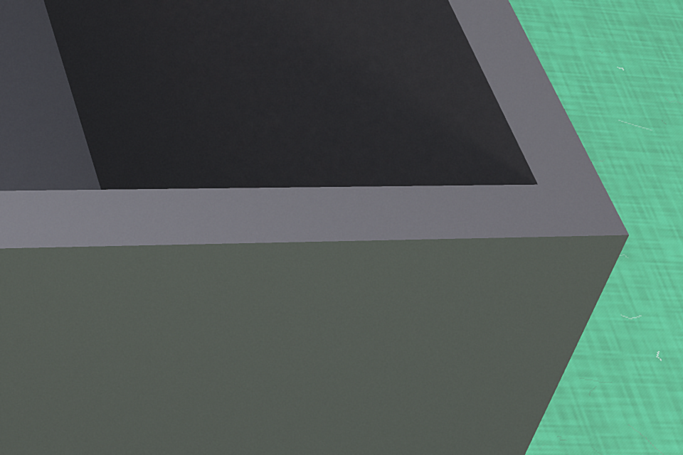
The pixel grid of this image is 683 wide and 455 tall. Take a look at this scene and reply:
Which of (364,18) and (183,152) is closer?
(364,18)

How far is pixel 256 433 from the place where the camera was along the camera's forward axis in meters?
0.35

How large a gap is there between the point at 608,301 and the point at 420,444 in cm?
23.4

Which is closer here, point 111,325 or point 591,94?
point 111,325

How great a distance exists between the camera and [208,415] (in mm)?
346

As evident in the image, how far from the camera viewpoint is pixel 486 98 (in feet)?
1.19

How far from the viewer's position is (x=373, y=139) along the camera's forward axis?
1.331 feet

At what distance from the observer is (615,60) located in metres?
0.67

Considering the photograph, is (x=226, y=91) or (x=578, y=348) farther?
(x=578, y=348)

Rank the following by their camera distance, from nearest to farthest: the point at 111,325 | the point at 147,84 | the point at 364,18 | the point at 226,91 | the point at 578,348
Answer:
1. the point at 111,325
2. the point at 364,18
3. the point at 226,91
4. the point at 147,84
5. the point at 578,348

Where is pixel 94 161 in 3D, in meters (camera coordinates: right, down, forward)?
(-0.063, -0.017, 0.574)

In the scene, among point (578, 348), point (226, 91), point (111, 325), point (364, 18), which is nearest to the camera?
point (111, 325)

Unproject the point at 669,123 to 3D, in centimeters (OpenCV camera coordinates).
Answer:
(9.5, -3.0, 65.6)

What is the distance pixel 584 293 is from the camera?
0.35 meters

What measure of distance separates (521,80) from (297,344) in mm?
60

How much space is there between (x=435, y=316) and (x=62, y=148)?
25.0cm

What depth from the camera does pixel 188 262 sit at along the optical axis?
0.32 m

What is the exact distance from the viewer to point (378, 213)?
33.2cm

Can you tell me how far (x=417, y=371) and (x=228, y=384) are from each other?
0.101 feet

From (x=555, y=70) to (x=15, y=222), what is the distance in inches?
14.50

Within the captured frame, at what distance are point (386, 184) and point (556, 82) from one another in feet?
0.87

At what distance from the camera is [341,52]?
0.42 m

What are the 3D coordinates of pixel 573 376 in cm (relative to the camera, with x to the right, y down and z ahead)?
(5.8, 3.7, 56.9)
